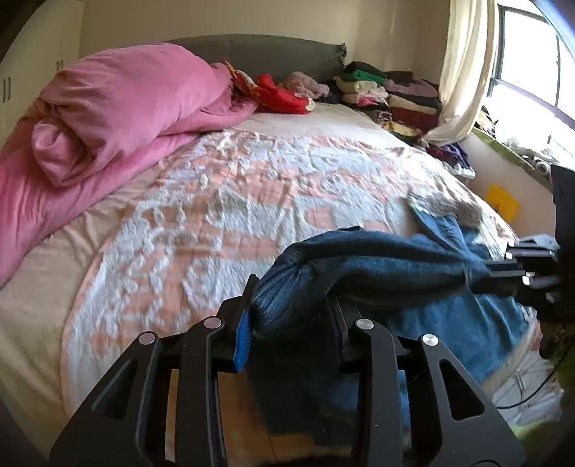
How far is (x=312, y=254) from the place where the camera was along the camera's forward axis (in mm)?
111

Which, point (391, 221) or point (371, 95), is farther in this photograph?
point (371, 95)

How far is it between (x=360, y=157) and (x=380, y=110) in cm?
127.9

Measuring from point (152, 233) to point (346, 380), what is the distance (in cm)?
29.1

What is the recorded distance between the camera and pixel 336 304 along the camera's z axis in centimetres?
8.6

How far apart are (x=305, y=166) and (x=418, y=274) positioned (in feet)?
1.322

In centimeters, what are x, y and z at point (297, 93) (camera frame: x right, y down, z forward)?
(5.9, -74.6, 105.6)

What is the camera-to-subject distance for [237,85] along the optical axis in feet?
3.178

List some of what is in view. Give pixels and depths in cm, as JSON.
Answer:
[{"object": "bed", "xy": [216, 200], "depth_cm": 31.6}, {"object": "pants", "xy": [377, 259], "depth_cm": 10.4}]

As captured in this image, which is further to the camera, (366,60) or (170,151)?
(366,60)

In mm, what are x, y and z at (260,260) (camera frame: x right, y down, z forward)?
(-32, 37, 261)

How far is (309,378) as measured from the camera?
5.43 inches

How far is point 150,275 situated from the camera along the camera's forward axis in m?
0.221

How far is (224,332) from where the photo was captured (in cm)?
7.3

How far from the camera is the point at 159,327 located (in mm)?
173

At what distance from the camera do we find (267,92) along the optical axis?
90.4cm

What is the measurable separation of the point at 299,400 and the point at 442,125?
206.3cm

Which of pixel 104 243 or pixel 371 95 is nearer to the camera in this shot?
pixel 104 243
